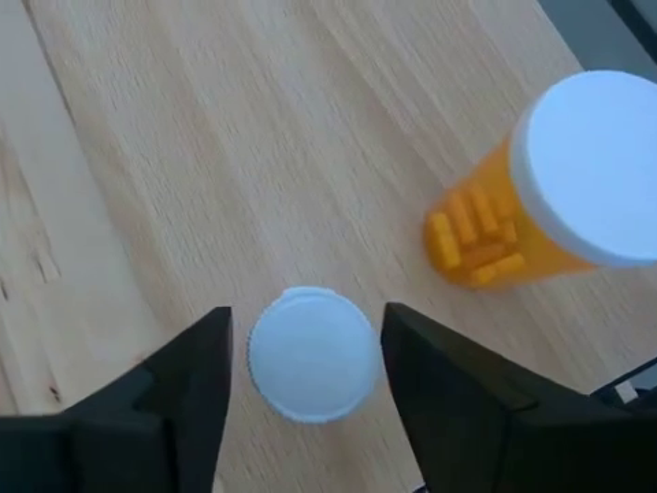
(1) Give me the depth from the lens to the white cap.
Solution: 9.0 centimeters, roughly.
